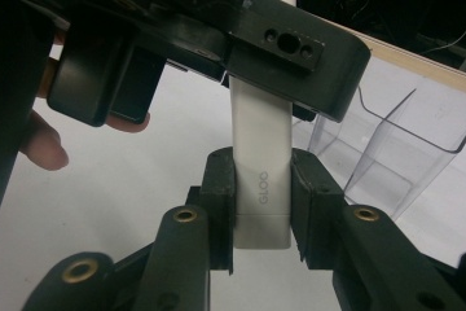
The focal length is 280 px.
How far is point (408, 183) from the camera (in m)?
0.181
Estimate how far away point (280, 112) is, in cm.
9.0
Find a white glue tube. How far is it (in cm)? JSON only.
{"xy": [260, 112], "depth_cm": 9.0}
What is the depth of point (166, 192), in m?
0.234
